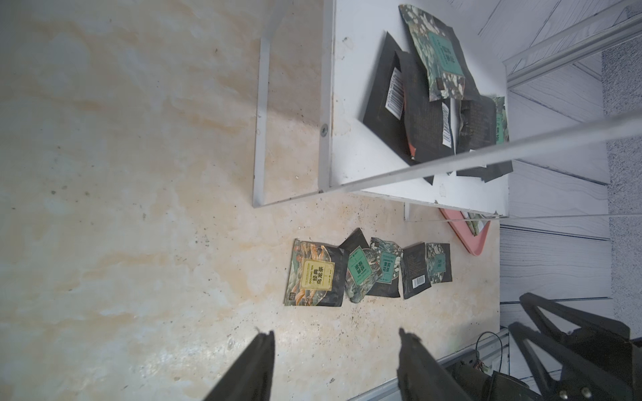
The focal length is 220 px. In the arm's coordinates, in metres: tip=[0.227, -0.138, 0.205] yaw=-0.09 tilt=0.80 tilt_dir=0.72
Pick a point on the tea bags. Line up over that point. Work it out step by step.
Tea bags: at (434, 104)
Spot straight below the gripper: (228, 272)
Error right in the image: about 0.122 m
Error up in the image: about 0.142 m
Image right, in the arm's axes = (cos(yaw), sin(yaw)) = (cos(-0.09), sin(-0.09)) = (0.996, -0.090)
Image up, in the arm's axes = (-sin(yaw), cos(yaw)) = (0.090, 0.996)
Move = error right * image right + error up * image up = 0.122 * (0.996, -0.090) + 0.142 * (0.090, 0.996) = (0.134, 0.130) m
Goal = tip + move = (0.227, -0.138) + (0.134, 0.130) = (0.361, -0.008) m
Length of the move = sqrt(0.134^2 + 0.130^2) = 0.187 m
Lined up before moving (within 0.02 m)? 0.187 >= 0.02, so no
